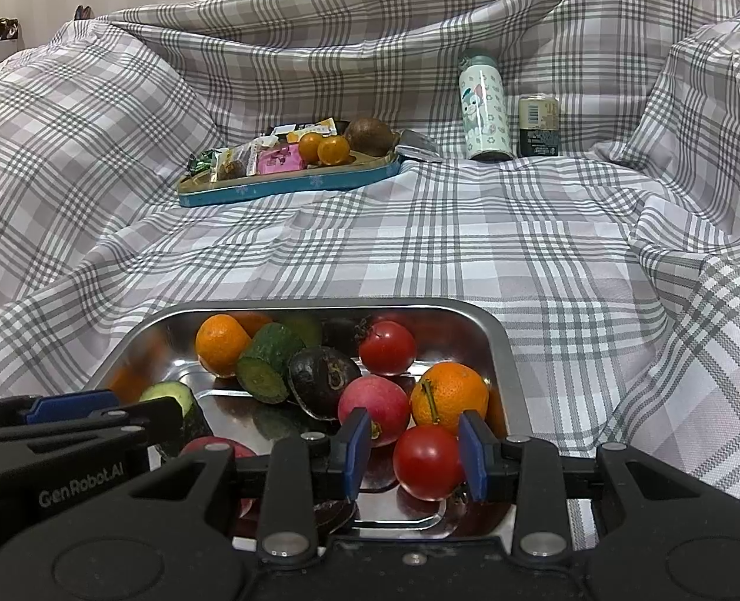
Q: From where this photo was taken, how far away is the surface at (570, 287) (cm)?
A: 29 cm
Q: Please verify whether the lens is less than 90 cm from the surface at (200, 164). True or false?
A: True
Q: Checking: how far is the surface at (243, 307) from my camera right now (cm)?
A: 30 cm
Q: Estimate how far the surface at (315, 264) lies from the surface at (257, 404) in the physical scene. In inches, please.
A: 6 in
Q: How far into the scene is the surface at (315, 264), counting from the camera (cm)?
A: 37 cm
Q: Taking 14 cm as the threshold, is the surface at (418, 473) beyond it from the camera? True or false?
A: True
